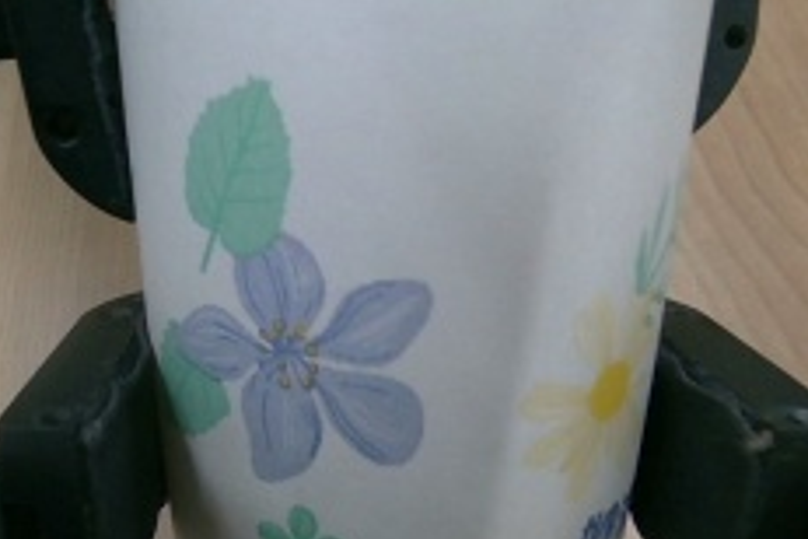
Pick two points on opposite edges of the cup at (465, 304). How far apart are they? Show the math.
Physical size ≈ 5.1 cm
Opposite edges: (148, 304), (662, 304)
Size in the image = 662 - 148 = 514 px
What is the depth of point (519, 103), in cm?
5.9
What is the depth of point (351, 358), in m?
0.067
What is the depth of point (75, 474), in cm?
6.7
